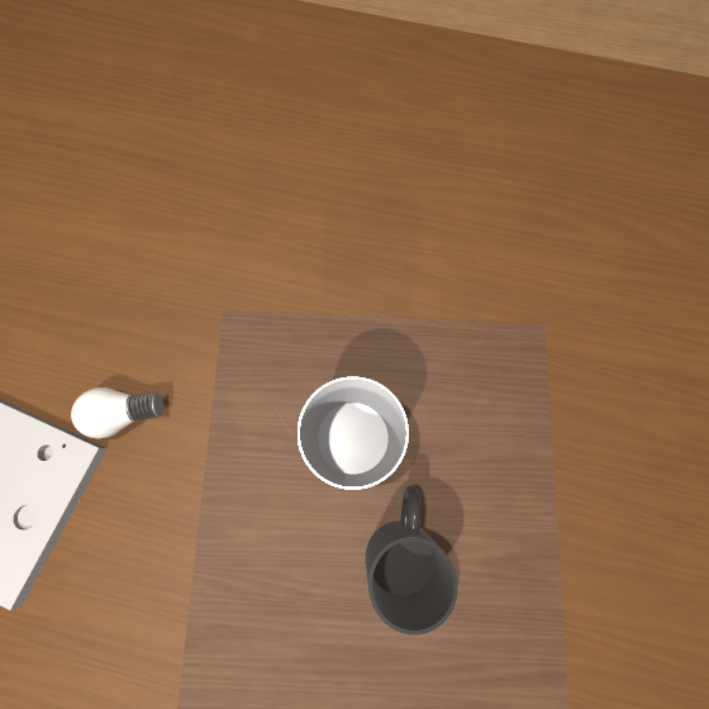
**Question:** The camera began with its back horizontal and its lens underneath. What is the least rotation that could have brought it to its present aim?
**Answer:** 13°

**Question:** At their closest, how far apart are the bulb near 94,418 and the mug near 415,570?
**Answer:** 23.8 centimetres

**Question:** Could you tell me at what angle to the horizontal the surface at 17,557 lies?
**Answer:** 0°

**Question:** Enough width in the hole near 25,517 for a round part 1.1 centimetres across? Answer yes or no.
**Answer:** Yes

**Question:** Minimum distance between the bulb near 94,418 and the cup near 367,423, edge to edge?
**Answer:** 15.2 centimetres

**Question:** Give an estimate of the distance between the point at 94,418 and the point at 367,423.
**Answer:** 25.9 centimetres

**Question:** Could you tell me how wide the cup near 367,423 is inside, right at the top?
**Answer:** 8.0 centimetres

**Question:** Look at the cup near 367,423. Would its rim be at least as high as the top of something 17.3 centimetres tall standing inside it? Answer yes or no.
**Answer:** No

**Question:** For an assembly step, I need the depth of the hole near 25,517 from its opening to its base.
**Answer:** 0.5 centimetres

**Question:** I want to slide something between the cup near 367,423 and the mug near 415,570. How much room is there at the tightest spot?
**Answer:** 2.6 centimetres

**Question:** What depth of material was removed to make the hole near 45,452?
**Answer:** 1.0 centimetres

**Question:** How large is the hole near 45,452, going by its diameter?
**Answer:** 1.5 centimetres

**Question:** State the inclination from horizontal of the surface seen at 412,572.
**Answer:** 0°

